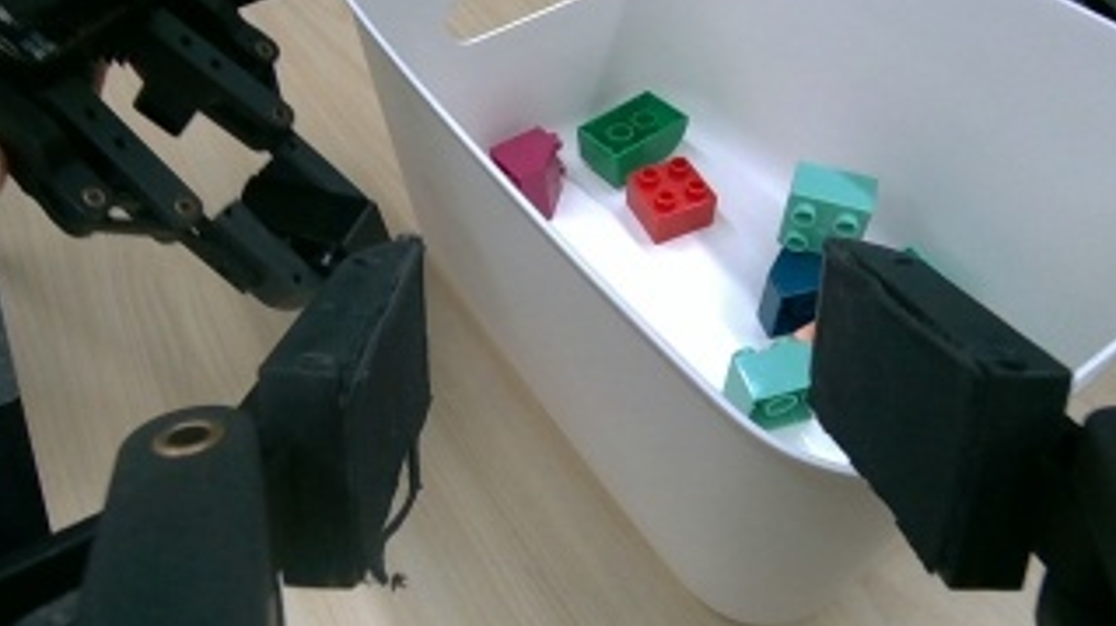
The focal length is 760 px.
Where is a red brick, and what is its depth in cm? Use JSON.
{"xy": [673, 197], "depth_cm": 35.2}
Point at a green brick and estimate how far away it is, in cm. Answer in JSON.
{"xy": [631, 138], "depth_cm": 37.8}
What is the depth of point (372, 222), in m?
0.25
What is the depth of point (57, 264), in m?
0.38
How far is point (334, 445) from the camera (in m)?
0.07
